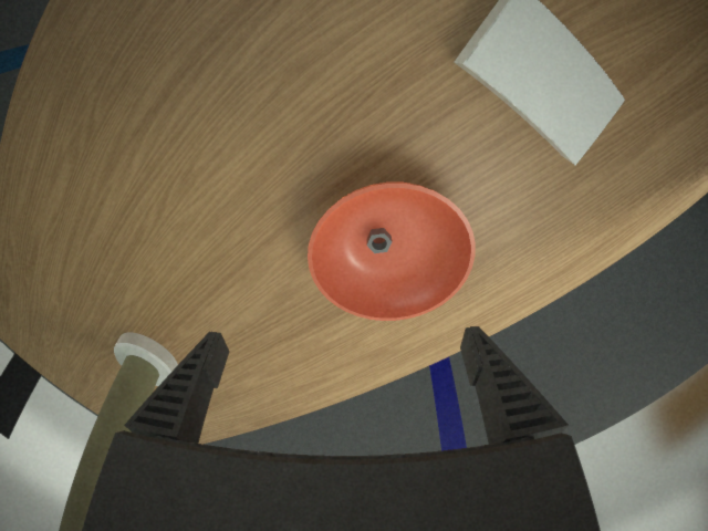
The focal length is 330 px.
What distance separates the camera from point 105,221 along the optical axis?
23.6 cm

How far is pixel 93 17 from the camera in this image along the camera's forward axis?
0.130 meters

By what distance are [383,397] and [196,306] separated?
1.970m

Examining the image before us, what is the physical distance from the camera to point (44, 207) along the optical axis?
223 millimetres

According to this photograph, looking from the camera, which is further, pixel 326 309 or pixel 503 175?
pixel 326 309

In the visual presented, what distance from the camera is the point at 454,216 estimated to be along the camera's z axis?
20.8 centimetres

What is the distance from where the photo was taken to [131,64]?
0.159 metres

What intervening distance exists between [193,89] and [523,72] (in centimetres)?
20.5

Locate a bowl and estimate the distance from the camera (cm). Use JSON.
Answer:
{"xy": [409, 261], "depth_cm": 25.3}

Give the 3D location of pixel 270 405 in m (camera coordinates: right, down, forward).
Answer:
(-0.114, 0.192, 0.410)

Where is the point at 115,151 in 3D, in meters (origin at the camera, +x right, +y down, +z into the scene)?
(-0.186, -0.089, 0.197)

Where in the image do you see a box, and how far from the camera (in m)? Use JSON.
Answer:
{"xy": [542, 74], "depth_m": 0.147}

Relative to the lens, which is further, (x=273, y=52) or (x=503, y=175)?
(x=503, y=175)

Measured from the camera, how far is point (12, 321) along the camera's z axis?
35.2cm

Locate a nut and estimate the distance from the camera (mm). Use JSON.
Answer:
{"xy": [378, 247], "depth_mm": 239}

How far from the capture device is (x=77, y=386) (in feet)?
1.508

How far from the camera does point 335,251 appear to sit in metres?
0.241

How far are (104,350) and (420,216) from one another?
453 mm

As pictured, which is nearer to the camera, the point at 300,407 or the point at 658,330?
the point at 300,407

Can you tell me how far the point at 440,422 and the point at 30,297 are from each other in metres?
1.556
